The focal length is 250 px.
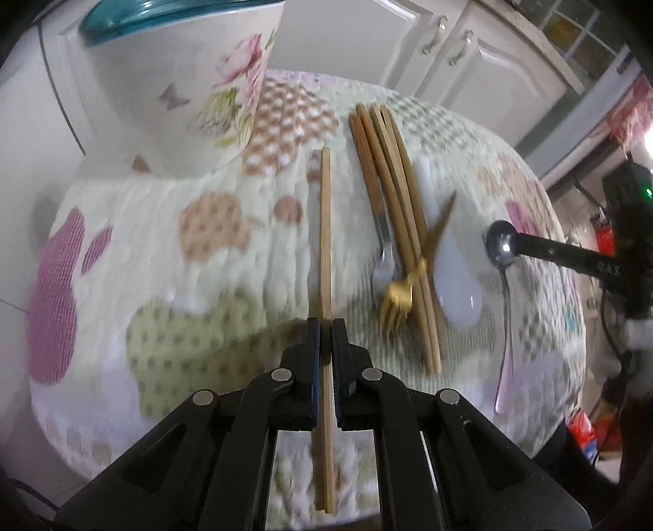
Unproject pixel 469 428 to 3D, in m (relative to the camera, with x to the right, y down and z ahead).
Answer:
(0.043, 0.047, 0.053)

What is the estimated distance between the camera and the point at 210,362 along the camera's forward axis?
0.108 metres

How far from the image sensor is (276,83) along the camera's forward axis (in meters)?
0.204

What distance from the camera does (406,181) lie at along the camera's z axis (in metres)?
0.180

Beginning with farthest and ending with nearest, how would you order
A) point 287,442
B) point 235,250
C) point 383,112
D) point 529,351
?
point 383,112 > point 529,351 > point 235,250 > point 287,442

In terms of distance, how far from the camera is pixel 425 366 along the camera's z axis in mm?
128

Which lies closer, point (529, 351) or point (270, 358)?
point (270, 358)

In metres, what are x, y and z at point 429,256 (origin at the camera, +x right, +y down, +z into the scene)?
(0.069, -0.007, 0.152)

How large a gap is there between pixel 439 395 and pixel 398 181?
14.7 cm

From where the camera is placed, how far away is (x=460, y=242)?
6.90 inches

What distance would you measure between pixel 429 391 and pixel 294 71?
32.4cm

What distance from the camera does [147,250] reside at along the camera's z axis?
0.397 ft

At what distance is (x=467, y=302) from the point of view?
15.3 centimetres

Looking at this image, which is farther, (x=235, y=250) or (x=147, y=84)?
(x=235, y=250)

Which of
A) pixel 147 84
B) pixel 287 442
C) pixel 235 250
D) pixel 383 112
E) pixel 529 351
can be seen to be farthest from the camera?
pixel 383 112

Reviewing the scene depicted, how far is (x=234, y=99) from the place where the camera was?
10.8cm

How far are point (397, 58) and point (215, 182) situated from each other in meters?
0.491

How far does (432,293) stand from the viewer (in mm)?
142

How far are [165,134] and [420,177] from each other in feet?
0.612

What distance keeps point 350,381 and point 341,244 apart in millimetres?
90

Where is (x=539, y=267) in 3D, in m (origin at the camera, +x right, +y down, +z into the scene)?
(0.233, 0.000, 0.197)

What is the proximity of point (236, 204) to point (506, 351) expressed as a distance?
8.69 inches

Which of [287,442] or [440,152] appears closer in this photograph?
[287,442]
